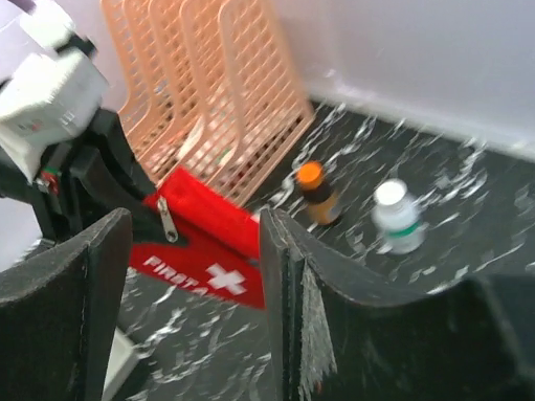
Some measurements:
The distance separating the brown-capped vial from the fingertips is 39.5 centimetres.
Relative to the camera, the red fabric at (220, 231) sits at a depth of 29.5 centimetres.
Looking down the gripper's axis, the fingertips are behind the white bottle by 16.2 centimetres.
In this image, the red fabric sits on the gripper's right.
